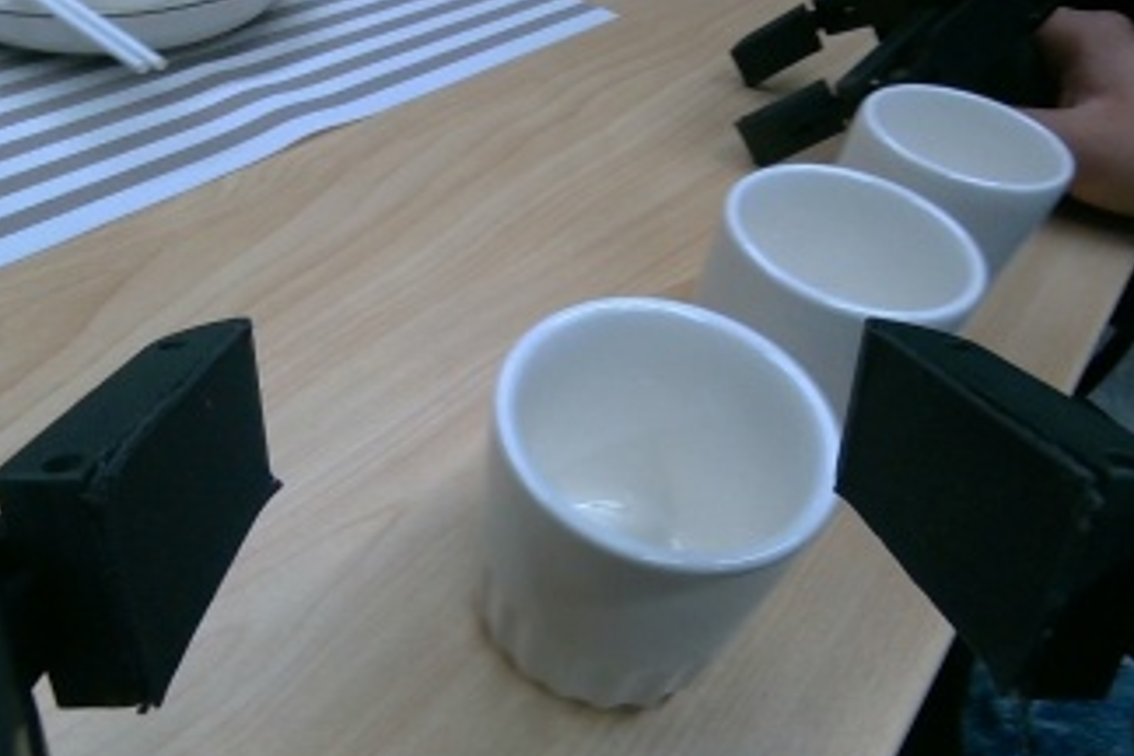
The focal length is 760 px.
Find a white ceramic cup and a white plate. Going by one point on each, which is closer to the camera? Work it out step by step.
White ceramic cup: at (663, 446), depth ~ 18.0 cm
White plate: at (225, 1), depth ~ 32.8 cm
Comparison: 18.0 < 32.8
Closer to the camera: white ceramic cup
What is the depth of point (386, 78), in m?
0.359
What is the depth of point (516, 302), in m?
0.260
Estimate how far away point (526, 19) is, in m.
0.425
